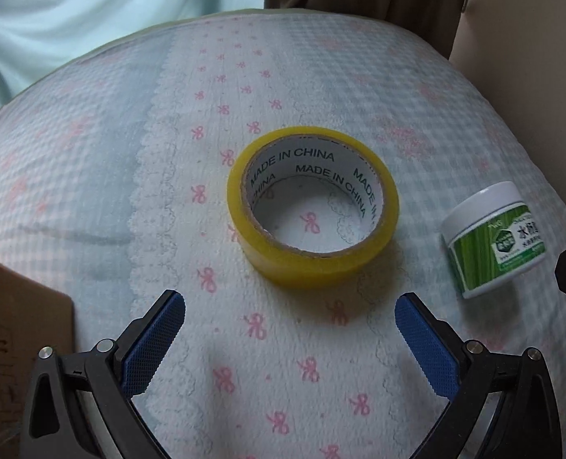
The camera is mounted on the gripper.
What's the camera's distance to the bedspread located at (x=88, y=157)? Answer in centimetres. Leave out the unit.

18.0

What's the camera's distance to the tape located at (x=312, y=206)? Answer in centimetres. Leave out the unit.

16.4

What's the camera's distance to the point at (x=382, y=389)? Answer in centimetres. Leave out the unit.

11.2

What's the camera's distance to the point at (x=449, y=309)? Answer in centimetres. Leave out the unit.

13.4

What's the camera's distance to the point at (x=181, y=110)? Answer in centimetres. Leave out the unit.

20.8

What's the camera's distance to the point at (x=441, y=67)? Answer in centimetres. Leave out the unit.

29.3

